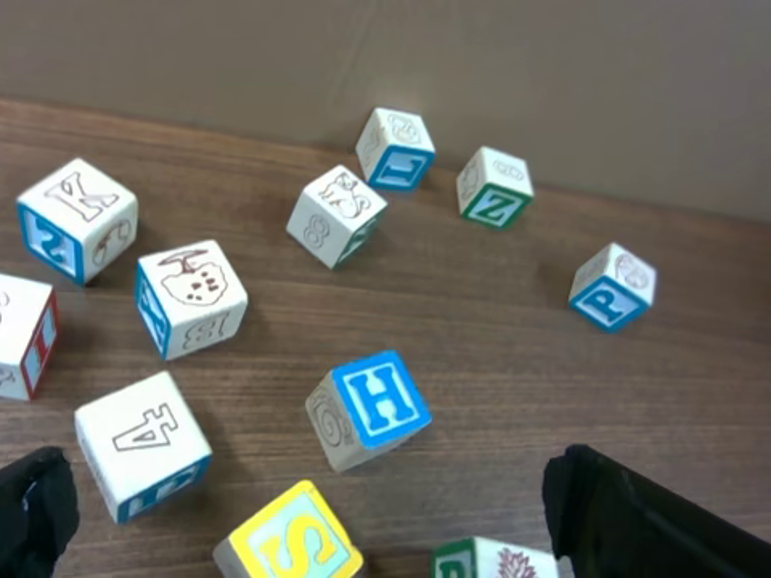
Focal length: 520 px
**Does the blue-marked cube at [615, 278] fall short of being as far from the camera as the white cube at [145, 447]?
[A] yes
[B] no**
[B]

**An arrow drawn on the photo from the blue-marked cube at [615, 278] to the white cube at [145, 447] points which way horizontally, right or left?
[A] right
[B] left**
[B]

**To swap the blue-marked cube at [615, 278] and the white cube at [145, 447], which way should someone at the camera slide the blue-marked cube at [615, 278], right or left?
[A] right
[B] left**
[B]

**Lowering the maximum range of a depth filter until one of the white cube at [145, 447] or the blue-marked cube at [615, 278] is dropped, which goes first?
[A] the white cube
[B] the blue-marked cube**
[B]

